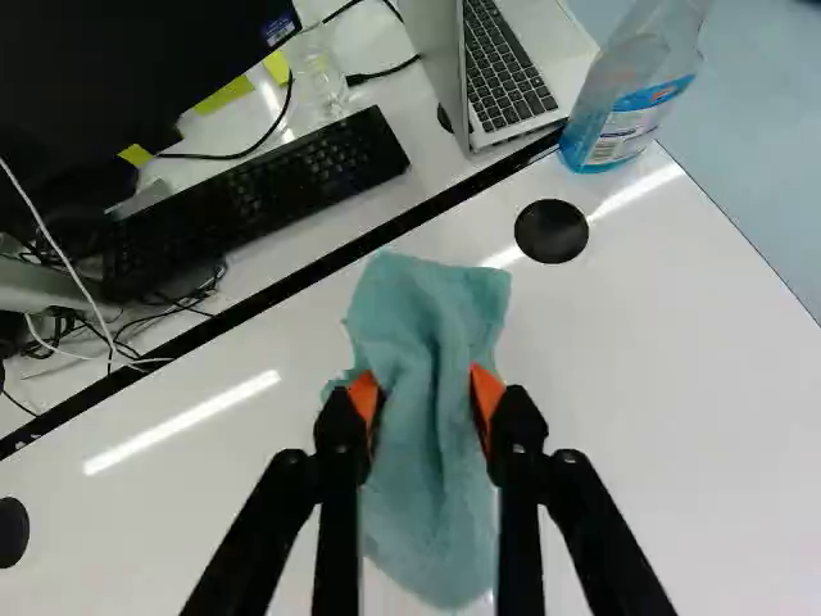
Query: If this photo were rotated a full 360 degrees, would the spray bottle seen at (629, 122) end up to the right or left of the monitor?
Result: right
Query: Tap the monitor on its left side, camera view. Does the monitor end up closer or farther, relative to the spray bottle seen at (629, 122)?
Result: closer
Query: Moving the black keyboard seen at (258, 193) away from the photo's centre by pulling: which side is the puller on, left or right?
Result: left
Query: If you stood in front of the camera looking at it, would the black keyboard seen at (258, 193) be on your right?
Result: yes
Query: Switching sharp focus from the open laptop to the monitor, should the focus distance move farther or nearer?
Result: nearer
